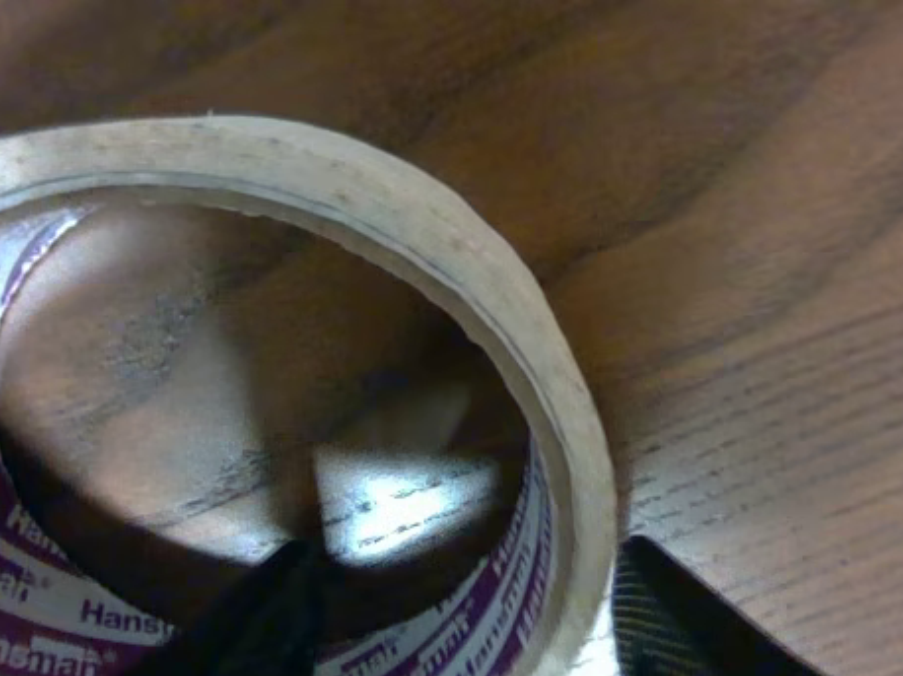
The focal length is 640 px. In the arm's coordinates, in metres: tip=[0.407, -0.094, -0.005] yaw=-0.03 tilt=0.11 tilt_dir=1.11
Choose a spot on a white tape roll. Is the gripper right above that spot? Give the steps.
White tape roll: at (491, 296)
Going straight down, the gripper lands at: (464, 586)
Gap right in the image ≈ 0.002 m
Gap up in the image ≈ 0.048 m
Image right, in the arm's axes = (cos(yaw), sin(yaw)) = (cos(-0.03), sin(-0.03)) = (1.000, -0.030)
Image up, in the arm's axes = (-sin(yaw), cos(yaw)) = (0.030, 1.000)
Move = gap right × image right + gap up × image up = 0.002 × (1.000, -0.030) + 0.048 × (0.030, 1.000) = (0.003, 0.048) m
New position = tip + move = (0.407, -0.094) + (0.003, 0.048) = (0.410, -0.046) m
Distance to move = √(0.003² + 0.048²) = 0.048 m
Lined up (within 0.02 m)? 0.048 ≥ 0.02, so no
